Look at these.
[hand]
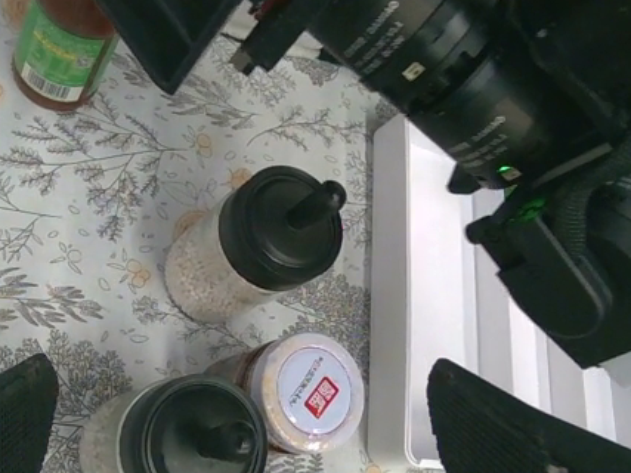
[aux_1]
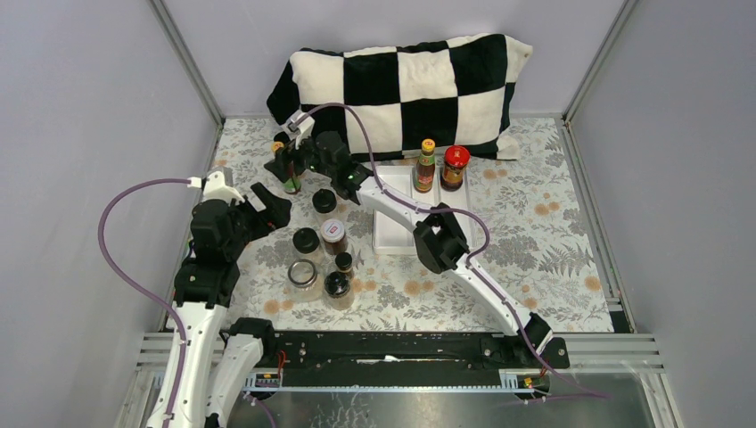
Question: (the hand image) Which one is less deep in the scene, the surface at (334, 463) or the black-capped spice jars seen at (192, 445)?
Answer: the black-capped spice jars seen at (192, 445)

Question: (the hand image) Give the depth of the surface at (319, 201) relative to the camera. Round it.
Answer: It's about 0.30 metres away.

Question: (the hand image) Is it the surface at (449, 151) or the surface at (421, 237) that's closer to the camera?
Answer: The nearer one is the surface at (449, 151).

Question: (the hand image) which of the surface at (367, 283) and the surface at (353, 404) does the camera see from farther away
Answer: The surface at (367, 283) is deeper.

